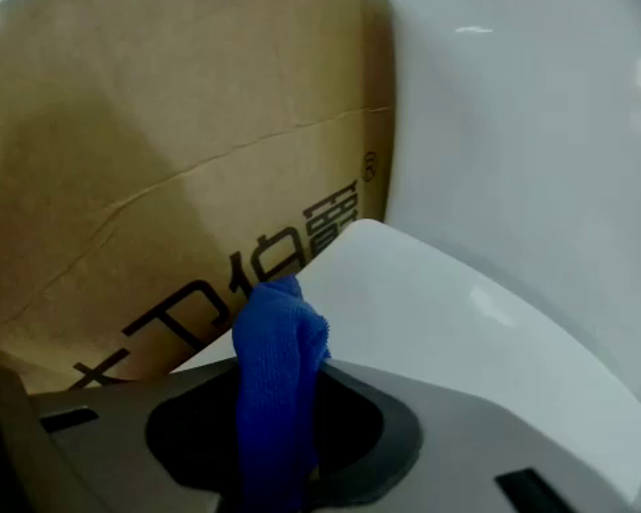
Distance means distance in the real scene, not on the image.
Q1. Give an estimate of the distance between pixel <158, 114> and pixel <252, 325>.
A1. about 11.5 cm

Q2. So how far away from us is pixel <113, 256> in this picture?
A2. about 7.8 cm

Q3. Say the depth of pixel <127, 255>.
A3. about 8.5 cm

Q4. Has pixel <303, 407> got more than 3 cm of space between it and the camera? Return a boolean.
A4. true

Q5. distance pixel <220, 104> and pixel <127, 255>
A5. about 10.4 cm

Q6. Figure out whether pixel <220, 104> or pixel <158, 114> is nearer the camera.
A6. pixel <158, 114>

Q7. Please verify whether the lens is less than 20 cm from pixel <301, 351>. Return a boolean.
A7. true

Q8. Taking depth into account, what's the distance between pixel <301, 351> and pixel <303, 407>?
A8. about 2.8 cm

